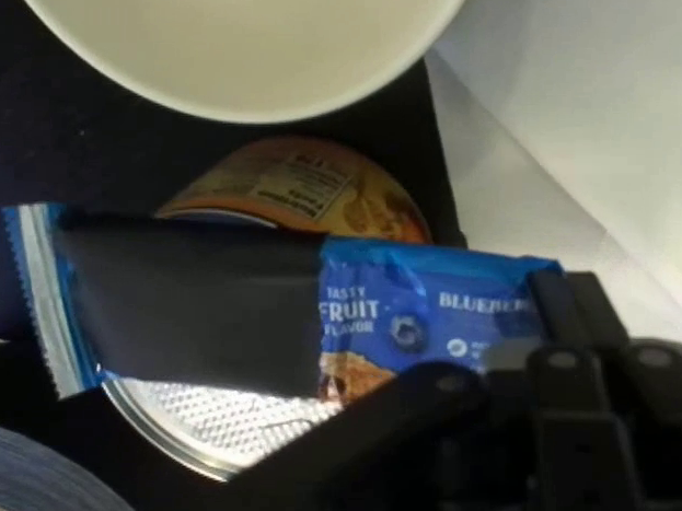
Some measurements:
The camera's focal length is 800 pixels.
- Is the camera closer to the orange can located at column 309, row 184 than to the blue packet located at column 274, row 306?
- no
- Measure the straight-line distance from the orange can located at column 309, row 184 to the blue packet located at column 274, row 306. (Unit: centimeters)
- 4.7 centimeters
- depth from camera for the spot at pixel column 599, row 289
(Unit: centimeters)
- 15.5 centimeters
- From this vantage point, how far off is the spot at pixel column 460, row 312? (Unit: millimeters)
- 165 millimeters
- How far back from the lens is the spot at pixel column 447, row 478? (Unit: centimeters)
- 12.1 centimeters
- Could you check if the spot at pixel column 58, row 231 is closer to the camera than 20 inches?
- yes
